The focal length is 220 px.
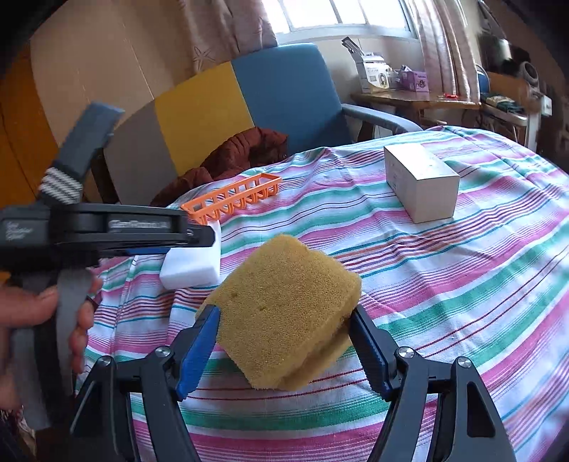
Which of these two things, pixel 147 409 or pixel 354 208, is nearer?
pixel 147 409

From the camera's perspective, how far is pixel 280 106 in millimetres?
721

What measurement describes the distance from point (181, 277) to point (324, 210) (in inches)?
6.39

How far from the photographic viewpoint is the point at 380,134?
3.541 feet

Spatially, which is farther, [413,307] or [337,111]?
[337,111]

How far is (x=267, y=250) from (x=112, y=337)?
224mm

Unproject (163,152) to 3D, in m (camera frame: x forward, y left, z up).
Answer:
(0.762, 0.512, 0.408)

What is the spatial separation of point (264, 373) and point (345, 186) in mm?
233

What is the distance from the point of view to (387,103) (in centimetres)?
67.7

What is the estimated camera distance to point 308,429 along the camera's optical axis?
0.300ft

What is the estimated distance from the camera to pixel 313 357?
0.103 metres

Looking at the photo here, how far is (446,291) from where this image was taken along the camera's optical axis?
0.414ft

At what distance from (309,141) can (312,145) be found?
0.018 meters

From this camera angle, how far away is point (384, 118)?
20.15 inches

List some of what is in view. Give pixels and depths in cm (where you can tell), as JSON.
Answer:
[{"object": "cluttered desk", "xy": [409, 96]}, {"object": "yellow sponge", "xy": [285, 284], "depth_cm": 11.4}]

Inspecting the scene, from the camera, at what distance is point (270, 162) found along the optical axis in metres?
0.803

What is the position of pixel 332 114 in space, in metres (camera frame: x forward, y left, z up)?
(0.749, -0.198, 0.547)

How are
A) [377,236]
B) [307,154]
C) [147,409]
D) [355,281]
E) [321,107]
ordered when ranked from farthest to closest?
1. [321,107]
2. [307,154]
3. [377,236]
4. [355,281]
5. [147,409]
